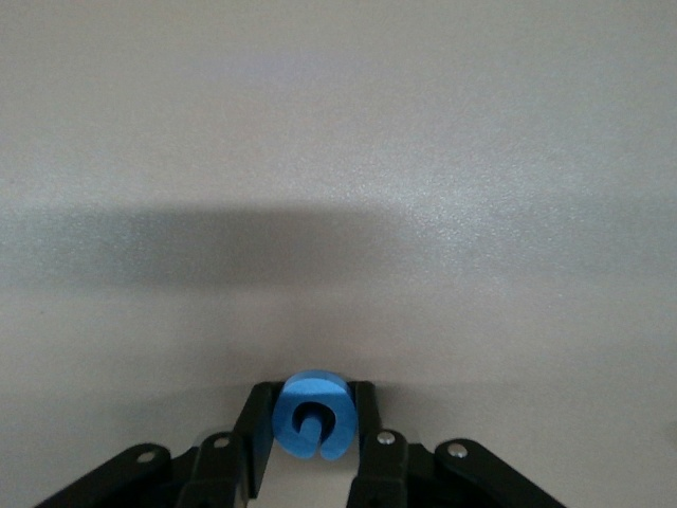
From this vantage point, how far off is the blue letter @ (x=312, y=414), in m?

approximately 0.151 m

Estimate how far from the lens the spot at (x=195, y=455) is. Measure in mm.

approximately 120 mm

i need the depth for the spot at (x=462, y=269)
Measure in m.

approximately 0.152 m

